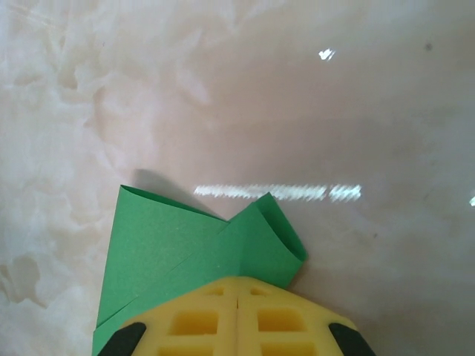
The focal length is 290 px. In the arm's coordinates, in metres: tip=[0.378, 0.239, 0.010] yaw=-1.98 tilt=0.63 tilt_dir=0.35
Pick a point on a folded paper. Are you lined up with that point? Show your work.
Folded paper: at (178, 245)
Spot straight below the gripper: (241, 289)
Gap right in the picture: about -0.023 m
Gap up in the picture: about 0.013 m
Picture right, in the arm's axes = (cos(yaw), sin(yaw)) = (cos(-1.98), sin(-1.98)) = (-0.398, -0.917)
Picture up, in the arm's axes = (-sin(yaw), cos(yaw)) = (0.917, -0.398)
Move = gap right * picture right + gap up * picture up = -0.023 * (-0.398, -0.917) + 0.013 * (0.917, -0.398) = (0.021, 0.016) m
Goal = tip + move = (0.378, 0.239) + (0.021, 0.016) = (0.399, 0.255) m
Length of the move = sqrt(0.021^2 + 0.016^2) = 0.026 m
Lined up (within 0.02 m)? 0.026 >= 0.02, so no
